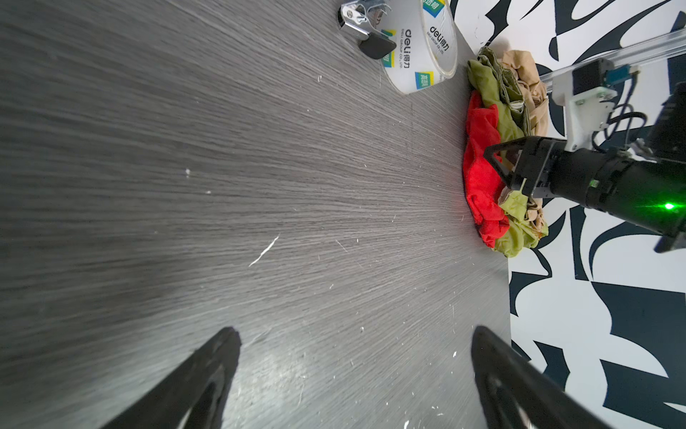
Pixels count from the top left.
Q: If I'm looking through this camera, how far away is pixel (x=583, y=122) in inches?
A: 11 in.
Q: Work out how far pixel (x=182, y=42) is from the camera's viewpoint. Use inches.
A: 5 in.
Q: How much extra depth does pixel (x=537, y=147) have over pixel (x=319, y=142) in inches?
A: 4 in.
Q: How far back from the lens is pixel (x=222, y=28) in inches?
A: 5 in.
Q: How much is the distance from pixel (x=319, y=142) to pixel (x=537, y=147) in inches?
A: 11 in.
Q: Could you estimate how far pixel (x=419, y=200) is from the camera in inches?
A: 12 in.
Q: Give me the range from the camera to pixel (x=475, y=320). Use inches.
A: 17 in.
